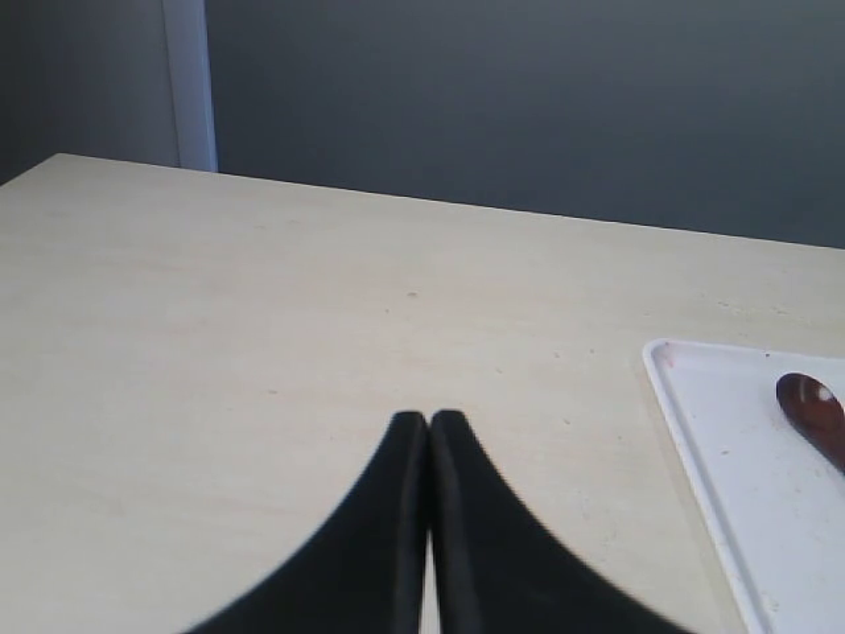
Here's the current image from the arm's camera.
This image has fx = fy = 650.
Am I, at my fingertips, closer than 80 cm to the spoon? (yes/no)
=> Yes
